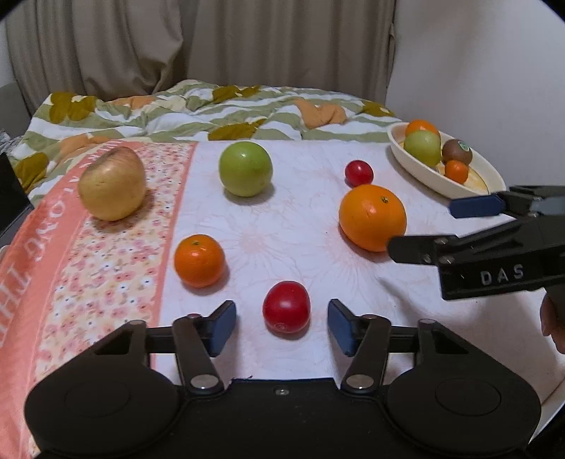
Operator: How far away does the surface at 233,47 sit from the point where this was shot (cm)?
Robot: 107.4 centimeters
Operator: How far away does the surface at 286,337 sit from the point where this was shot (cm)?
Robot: 16.3 centimeters
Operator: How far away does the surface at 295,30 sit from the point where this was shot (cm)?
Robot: 102.5 centimeters
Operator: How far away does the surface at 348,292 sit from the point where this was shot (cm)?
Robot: 18.9 centimeters
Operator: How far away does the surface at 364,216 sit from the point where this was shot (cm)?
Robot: 19.5 centimeters
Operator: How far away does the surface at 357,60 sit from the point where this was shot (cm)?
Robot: 119.1 centimeters
